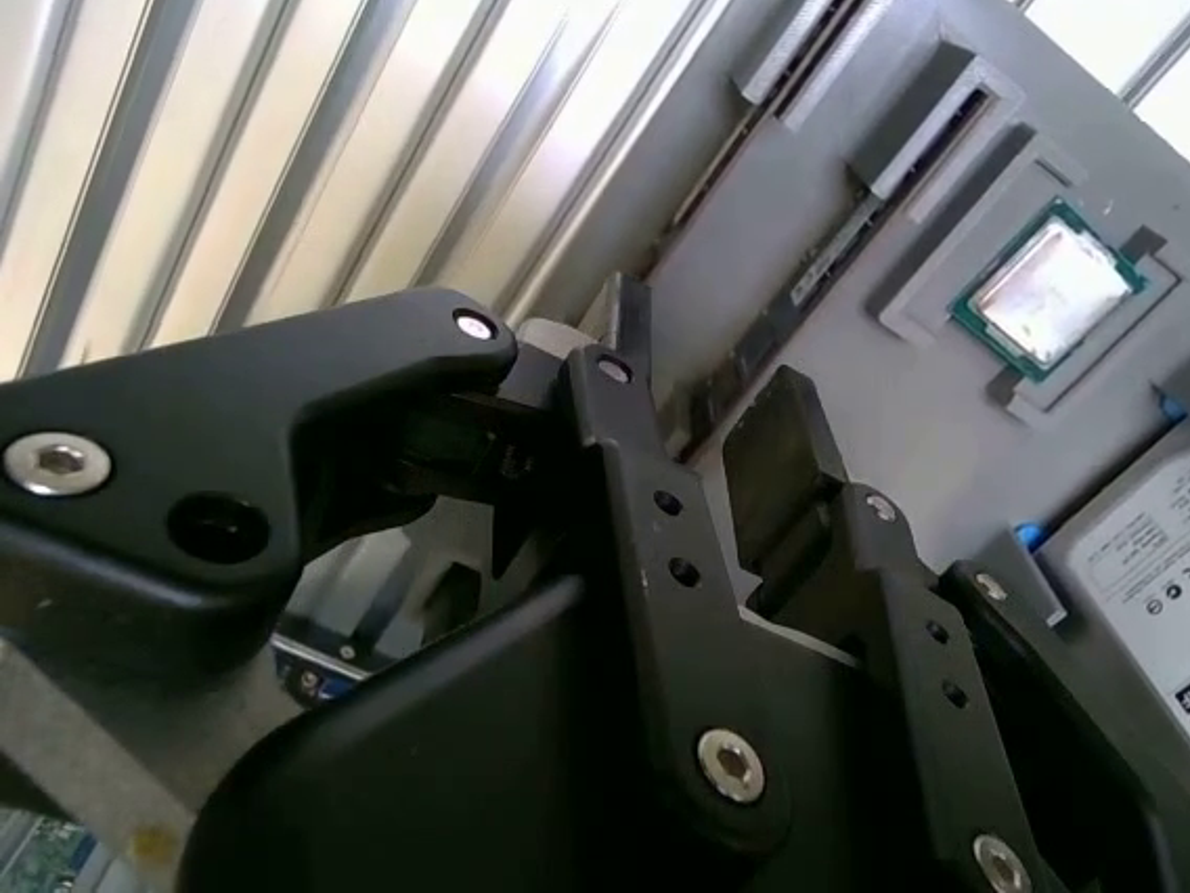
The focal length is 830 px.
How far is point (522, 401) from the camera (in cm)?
10.9
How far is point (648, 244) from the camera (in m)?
0.214
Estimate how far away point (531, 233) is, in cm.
21.6
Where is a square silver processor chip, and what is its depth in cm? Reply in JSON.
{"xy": [1059, 284], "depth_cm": 20.7}
